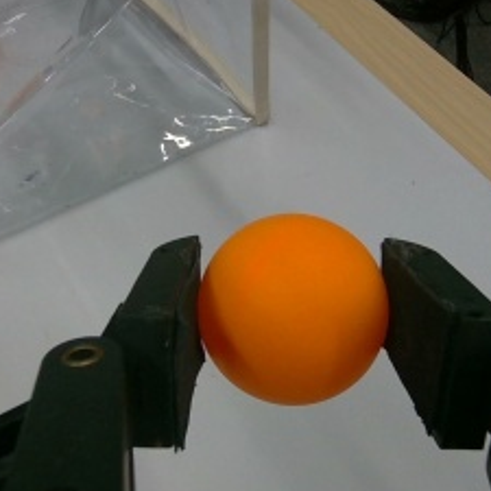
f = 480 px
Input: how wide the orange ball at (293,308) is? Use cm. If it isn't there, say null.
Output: 3.5 centimeters.
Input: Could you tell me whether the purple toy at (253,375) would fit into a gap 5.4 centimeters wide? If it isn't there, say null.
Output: null
